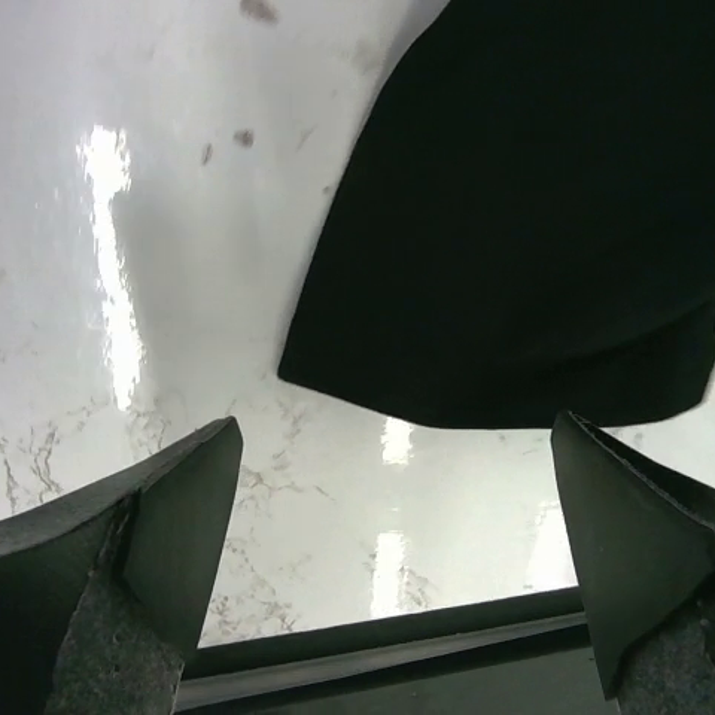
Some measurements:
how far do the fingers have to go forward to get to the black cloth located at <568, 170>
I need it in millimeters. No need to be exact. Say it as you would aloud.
Ninety millimetres.

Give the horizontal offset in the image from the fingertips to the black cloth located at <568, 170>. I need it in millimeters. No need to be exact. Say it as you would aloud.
Right by fifty-eight millimetres.

